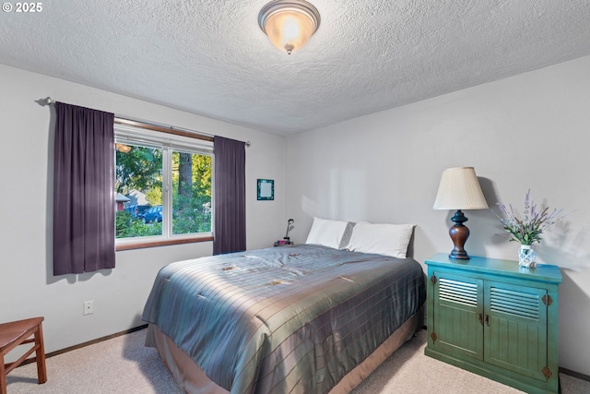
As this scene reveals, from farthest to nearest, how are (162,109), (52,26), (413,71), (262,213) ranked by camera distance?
(262,213) > (162,109) > (413,71) > (52,26)

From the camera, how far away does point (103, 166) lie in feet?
8.14

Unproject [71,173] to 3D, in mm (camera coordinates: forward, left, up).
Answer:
(2295, 1988, 213)

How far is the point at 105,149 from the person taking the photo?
2500mm

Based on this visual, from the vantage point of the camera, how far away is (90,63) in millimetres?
2014

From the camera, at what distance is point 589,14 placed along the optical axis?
150cm

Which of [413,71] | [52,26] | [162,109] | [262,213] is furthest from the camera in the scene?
[262,213]

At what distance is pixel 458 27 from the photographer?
1602 mm

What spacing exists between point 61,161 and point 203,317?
1919 mm

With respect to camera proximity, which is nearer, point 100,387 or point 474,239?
point 100,387

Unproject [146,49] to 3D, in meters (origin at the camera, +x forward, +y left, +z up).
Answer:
(1.83, 1.06, 1.05)

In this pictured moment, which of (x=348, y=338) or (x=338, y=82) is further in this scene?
(x=338, y=82)

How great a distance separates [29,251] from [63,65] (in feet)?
5.04

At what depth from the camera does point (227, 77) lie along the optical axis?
225 centimetres

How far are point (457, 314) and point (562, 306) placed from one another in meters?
0.78

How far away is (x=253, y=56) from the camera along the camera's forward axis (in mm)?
1920

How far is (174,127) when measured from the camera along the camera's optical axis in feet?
9.91

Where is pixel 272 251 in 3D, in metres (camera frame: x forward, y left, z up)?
(2.90, 0.25, -0.61)

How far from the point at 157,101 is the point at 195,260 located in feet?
5.81

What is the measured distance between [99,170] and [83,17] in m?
1.38

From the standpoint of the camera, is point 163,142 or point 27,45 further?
point 163,142

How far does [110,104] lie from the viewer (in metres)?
2.55

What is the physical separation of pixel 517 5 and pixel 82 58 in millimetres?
2883
